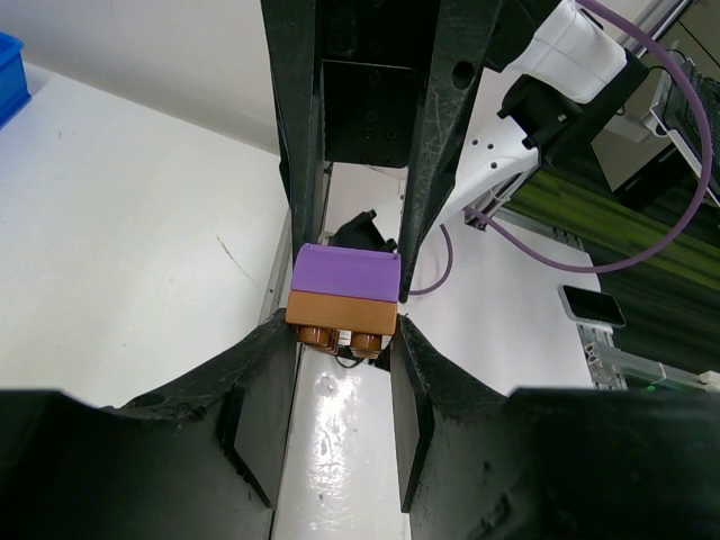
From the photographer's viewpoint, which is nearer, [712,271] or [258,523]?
[258,523]

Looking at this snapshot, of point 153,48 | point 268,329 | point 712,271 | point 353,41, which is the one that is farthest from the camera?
point 712,271

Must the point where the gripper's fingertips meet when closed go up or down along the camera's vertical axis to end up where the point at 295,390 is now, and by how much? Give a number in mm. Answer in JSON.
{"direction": "down", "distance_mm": 127}

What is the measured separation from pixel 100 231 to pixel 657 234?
349.6 centimetres

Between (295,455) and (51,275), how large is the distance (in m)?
0.346

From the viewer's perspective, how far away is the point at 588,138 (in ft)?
1.516

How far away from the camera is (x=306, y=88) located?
14.8 centimetres

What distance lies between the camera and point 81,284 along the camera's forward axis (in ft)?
1.668

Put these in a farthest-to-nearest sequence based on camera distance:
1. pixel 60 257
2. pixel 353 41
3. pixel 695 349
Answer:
1. pixel 695 349
2. pixel 60 257
3. pixel 353 41

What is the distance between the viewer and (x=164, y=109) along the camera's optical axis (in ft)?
2.422

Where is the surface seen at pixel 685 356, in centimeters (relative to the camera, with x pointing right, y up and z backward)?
(183.9, -46.3, -246.6)

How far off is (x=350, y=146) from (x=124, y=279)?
0.436 metres

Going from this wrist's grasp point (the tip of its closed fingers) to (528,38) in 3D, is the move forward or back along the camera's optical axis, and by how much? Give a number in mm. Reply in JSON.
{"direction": "forward", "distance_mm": 122}

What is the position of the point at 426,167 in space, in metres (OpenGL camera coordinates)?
(0.023, 0.037, -0.152)

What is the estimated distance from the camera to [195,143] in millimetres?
701

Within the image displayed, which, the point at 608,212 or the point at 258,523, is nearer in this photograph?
the point at 258,523

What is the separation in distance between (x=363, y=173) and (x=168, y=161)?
0.332 m

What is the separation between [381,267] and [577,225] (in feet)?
9.537

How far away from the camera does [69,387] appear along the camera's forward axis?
44.5 cm

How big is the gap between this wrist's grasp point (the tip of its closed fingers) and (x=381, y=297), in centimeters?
2.6

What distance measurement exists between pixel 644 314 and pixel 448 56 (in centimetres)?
289.8

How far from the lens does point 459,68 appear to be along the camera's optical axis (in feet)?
0.484

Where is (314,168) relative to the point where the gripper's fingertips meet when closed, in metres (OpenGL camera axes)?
(-0.010, 0.054, -0.005)

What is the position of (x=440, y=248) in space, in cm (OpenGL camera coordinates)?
(14.3, 4.6, -78.8)

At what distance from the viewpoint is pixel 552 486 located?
0.102 feet

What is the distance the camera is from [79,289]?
0.503 m
